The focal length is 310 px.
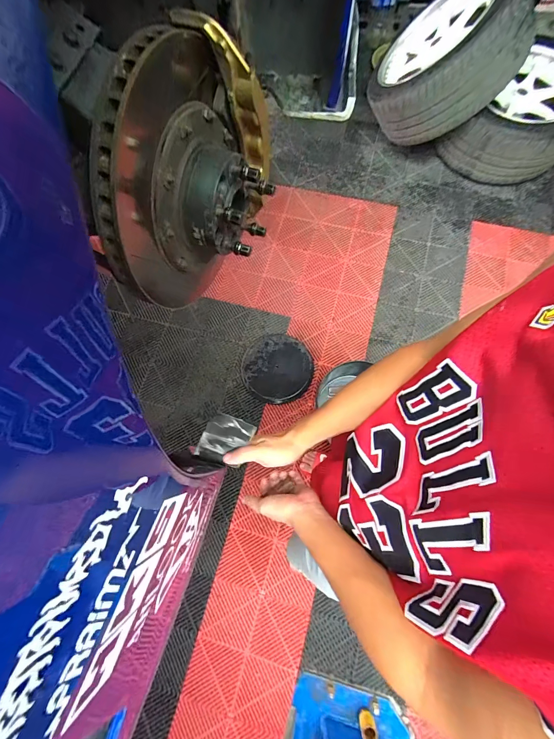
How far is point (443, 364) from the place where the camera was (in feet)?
1.100

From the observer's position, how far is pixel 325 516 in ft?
1.549

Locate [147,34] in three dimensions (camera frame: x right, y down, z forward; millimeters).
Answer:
(-147, -381, 354)

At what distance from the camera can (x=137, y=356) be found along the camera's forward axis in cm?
148.9

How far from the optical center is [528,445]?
22.5 centimetres

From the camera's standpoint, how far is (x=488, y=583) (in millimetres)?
232

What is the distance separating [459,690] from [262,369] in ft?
4.093

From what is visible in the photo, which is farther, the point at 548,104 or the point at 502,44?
the point at 548,104

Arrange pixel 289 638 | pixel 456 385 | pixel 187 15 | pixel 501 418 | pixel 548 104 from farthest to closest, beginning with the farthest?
pixel 548 104
pixel 289 638
pixel 187 15
pixel 456 385
pixel 501 418

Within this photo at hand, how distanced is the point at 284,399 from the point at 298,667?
1009mm

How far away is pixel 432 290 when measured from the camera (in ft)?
5.086

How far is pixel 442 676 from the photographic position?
0.875 feet

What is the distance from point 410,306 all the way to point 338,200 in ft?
2.337

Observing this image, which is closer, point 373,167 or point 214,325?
point 214,325

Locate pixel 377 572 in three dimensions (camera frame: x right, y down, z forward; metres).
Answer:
(0.121, 0.244, 0.373)

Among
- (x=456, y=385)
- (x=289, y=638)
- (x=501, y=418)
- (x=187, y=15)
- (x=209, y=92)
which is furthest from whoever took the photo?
(x=289, y=638)

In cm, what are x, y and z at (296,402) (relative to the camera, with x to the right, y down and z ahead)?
(8.9, 15.2, 143.1)

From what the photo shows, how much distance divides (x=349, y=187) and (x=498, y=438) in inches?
71.38

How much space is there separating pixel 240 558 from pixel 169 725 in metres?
0.596

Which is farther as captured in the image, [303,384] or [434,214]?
[434,214]

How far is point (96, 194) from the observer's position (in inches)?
14.35

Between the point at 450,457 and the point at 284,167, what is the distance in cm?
191.4

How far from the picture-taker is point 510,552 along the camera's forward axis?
8.12 inches
